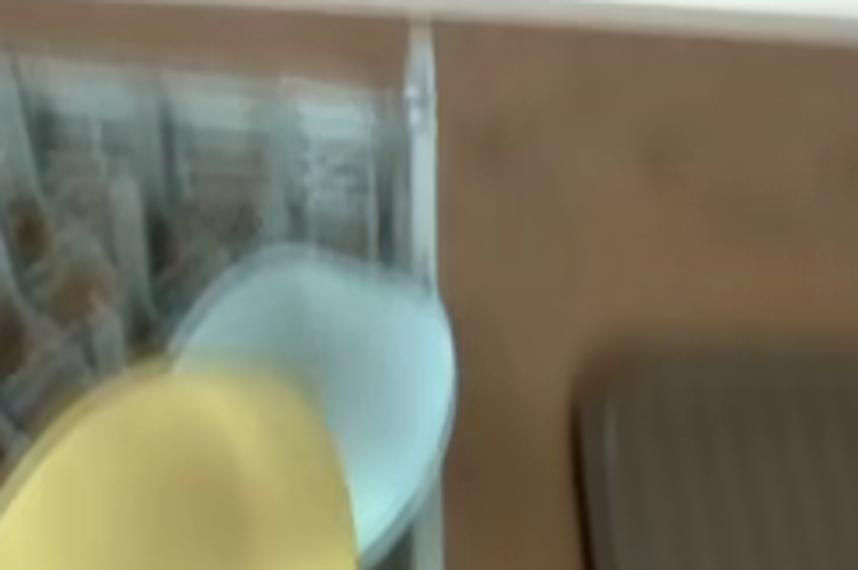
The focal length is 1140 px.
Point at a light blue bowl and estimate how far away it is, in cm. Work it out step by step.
Position in the image: (316, 316)
Edge pixels: (247, 259), (435, 471)
Size in pixels = √((435 - 247)² + (471 - 259)²) = 283 px
Actual size ≈ 9.4 cm
Distance = focal length × actual size / size in pixels = 1140 × 9.4 / 283 = 37.9 cm
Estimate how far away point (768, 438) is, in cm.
50.8
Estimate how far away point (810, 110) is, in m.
0.622
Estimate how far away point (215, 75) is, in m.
0.567
